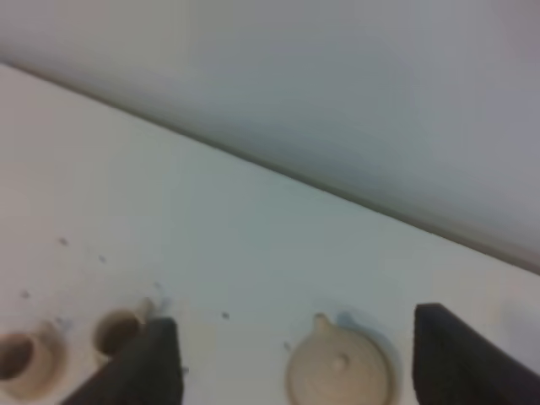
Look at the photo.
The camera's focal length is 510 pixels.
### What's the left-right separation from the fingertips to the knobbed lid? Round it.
right 7 centimeters

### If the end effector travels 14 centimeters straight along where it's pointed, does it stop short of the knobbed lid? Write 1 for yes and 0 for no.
1

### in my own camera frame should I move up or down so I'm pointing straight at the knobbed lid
down

